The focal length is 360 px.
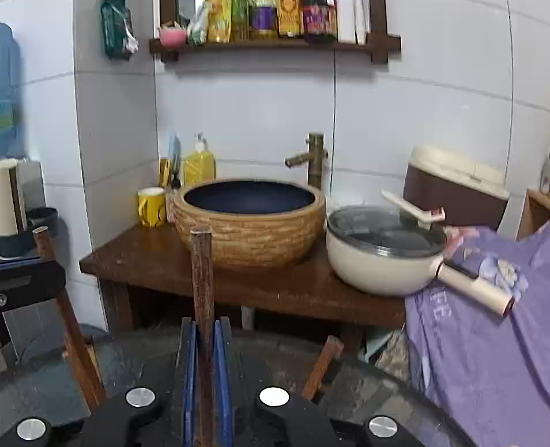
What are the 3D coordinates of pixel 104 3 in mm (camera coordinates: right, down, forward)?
(-429, -616, 751)

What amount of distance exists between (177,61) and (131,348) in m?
0.928

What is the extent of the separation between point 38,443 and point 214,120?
1138mm

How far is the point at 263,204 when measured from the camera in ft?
3.386

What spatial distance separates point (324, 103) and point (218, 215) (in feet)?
1.747

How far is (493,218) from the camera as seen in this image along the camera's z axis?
0.813 m

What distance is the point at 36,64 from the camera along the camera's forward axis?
0.719 m

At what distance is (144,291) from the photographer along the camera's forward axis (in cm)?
93.4

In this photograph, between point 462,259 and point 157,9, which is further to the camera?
point 157,9

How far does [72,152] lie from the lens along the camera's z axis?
78.9cm

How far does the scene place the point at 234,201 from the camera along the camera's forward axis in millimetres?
1035

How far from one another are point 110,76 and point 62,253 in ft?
1.764

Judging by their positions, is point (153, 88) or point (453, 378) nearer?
point (453, 378)

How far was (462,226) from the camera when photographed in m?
0.821

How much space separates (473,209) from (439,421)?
22.19 inches

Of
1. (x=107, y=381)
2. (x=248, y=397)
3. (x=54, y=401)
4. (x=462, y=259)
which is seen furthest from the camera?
(x=462, y=259)

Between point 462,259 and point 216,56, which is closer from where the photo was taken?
point 462,259

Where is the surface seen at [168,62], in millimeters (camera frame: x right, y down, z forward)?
(-336, -548, 1069)

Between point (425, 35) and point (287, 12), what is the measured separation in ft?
1.388

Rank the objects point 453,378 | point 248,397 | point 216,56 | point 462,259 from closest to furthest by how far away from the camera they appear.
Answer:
point 248,397
point 453,378
point 462,259
point 216,56

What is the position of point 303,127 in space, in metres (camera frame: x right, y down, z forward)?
(0.095, -0.294, 1.071)

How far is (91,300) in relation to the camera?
3.083 feet

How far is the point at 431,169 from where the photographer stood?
823 millimetres
